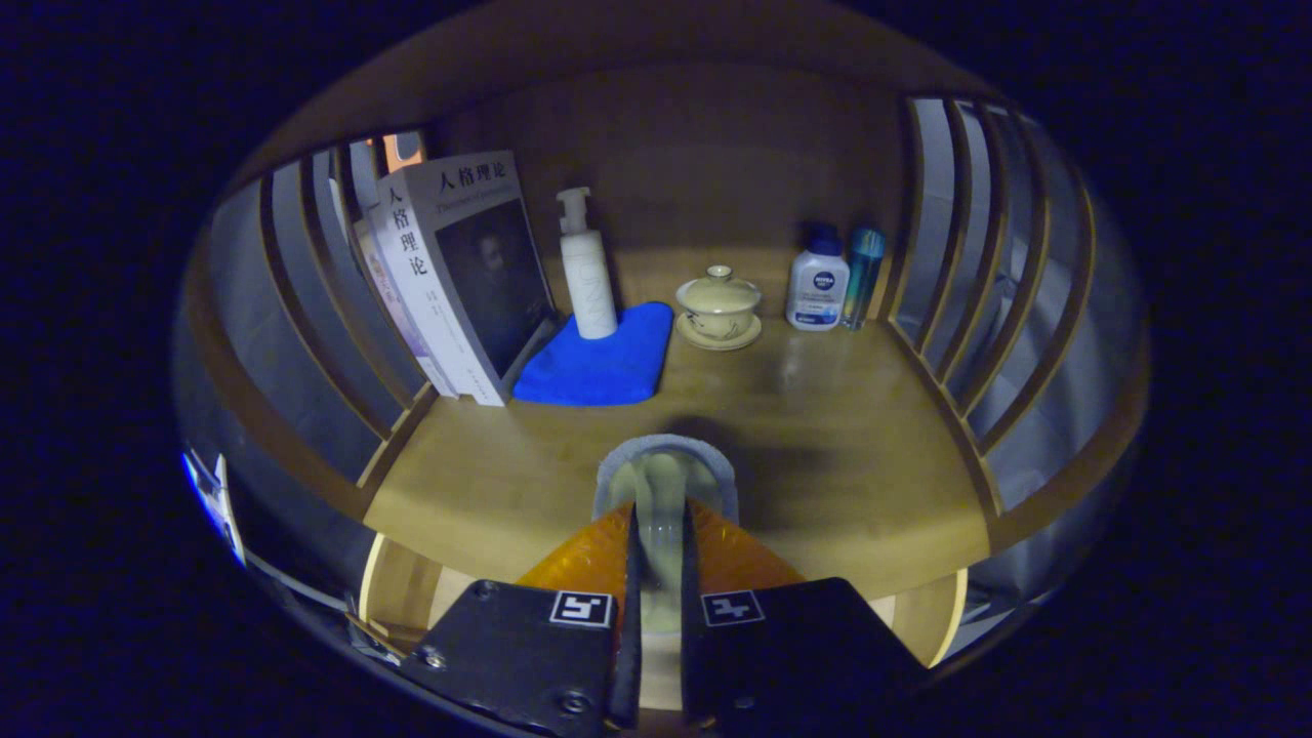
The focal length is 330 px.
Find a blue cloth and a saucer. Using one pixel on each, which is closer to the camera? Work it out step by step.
Blue cloth: at (585, 372), depth ≈ 29.0 cm
Saucer: at (690, 334), depth ≈ 33.0 cm
Compare the depths: 29.0 < 33.0
Answer: blue cloth
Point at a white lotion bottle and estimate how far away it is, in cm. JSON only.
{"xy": [580, 242], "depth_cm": 28.7}
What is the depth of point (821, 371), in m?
0.295
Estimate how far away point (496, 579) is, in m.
0.154
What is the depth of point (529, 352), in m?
0.332
